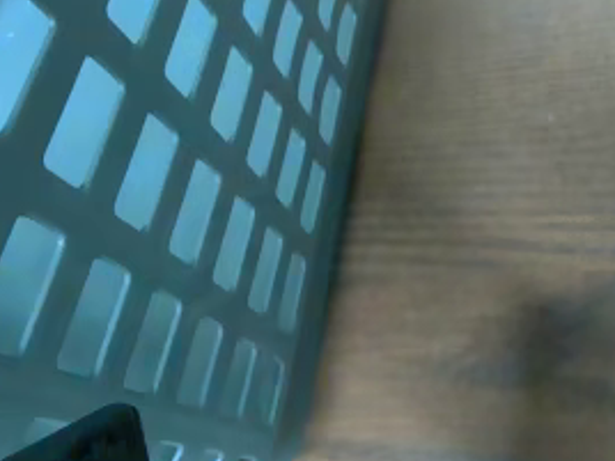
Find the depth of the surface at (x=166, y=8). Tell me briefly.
Approximately 18.8 centimetres.
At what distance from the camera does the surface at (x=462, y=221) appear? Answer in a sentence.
The camera is 30.1 centimetres from the surface at (x=462, y=221).
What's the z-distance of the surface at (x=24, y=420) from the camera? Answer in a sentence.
It's about 16.1 centimetres away.
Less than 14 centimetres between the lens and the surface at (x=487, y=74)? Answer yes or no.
No
